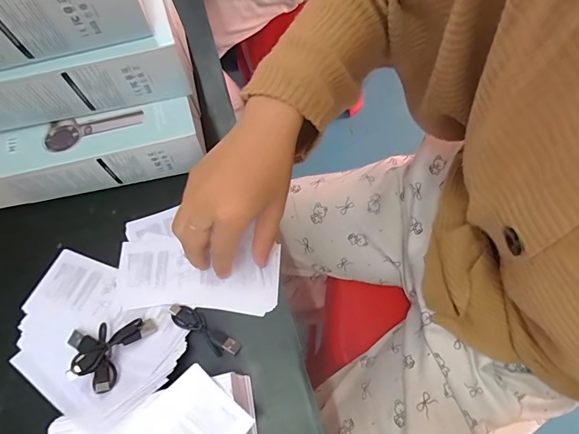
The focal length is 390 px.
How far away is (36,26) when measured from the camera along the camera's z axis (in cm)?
25.6

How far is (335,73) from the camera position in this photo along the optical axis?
1.068 feet

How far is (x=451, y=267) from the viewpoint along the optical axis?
0.395 meters

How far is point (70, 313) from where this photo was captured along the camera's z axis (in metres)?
0.327

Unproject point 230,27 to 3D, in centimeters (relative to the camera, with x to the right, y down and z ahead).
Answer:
(-11.9, -39.3, 81.4)

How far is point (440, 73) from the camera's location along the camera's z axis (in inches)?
12.86

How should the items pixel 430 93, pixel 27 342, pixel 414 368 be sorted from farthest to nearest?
pixel 414 368
pixel 430 93
pixel 27 342

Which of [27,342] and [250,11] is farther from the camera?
[250,11]

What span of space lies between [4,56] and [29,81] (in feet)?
0.066

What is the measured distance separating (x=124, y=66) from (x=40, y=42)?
0.051m

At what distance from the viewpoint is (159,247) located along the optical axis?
354 millimetres

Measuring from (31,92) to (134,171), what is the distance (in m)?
0.093

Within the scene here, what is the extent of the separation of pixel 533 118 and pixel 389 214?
278mm

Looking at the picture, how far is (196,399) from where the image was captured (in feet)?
0.886

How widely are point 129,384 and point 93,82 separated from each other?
8.80 inches

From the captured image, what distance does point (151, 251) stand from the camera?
1.157 ft

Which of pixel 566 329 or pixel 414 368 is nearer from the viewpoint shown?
pixel 566 329

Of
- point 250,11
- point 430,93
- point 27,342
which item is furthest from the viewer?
point 250,11

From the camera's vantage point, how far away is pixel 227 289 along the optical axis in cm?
34.1

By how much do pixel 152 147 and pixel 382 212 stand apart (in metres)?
0.298

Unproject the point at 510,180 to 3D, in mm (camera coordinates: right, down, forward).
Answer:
(157, -26, 264)

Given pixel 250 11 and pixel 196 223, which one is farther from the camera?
pixel 250 11

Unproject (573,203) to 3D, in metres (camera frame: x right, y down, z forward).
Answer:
(0.174, -0.008, 0.224)
